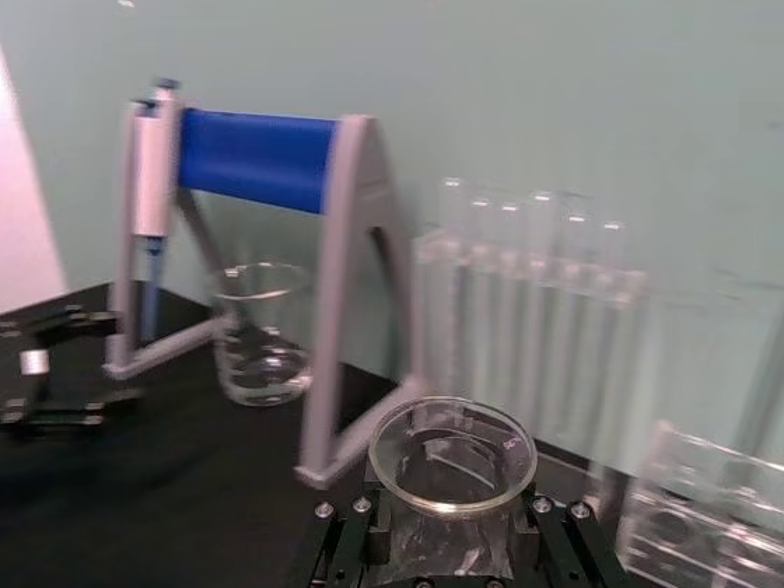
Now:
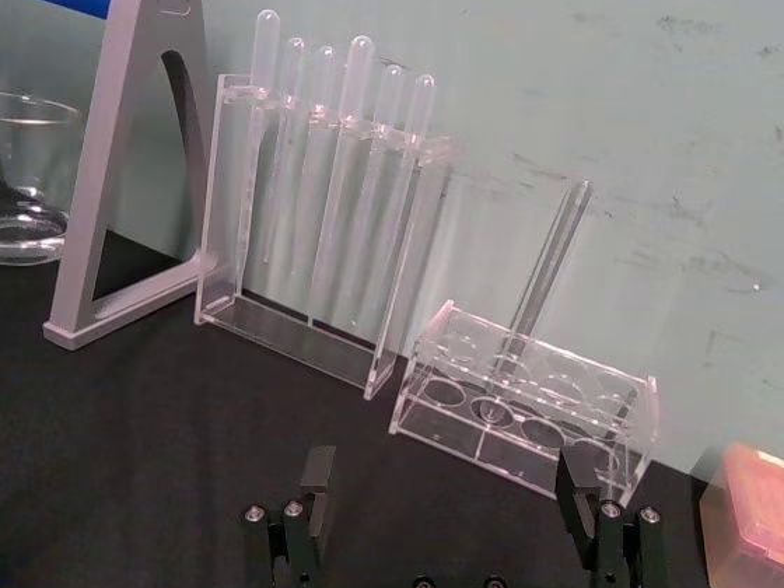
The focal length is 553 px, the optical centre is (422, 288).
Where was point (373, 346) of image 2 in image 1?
[585, 464]
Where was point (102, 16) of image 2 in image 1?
[319, 212]
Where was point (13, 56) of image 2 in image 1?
[252, 225]
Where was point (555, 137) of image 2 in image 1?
[761, 248]
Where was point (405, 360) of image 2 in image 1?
[622, 480]
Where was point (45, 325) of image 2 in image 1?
[299, 469]
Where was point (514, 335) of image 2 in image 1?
[742, 458]
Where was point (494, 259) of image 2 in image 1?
[708, 374]
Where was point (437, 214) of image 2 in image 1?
[637, 332]
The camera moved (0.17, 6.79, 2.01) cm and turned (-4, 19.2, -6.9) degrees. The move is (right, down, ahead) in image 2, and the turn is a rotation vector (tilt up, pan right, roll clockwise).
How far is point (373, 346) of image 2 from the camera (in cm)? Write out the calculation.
Same point in image 1: (585, 464)
Lens distortion: small
With the camera's turn undone = (585, 464) rotated by (4, -19.2, 6.9) degrees = (376, 423)
Parallax in y = 423 - 346 = 77 px
Pixels from centre = 423 - 288 = 135 px
Depth = (focal length * move down - pixels from centre * move ahead) / parallax = (553 * 6.79 - 135 * 2.01) / 77 = (3754.87 - 271.35) / 77 = 3483.52 / 77 = 45.2 cm
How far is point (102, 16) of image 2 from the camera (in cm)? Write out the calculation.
Same point in image 1: (319, 212)
Lens distortion: small
With the camera's turn undone = (319, 212) rotated by (4, -19.2, 6.9) degrees = (118, 133)
Parallax in y = 133 - 16 = 117 px
Pixels from centre = 133 - 288 = -155 px
Depth = (focal length * move down - pixels from centre * move ahead) / parallax = (553 * 6.79 - (-155) * 2.01) / 117 = (3754.87 - (-311.55)) / 117 = 4066.42 / 117 = 34.8 cm
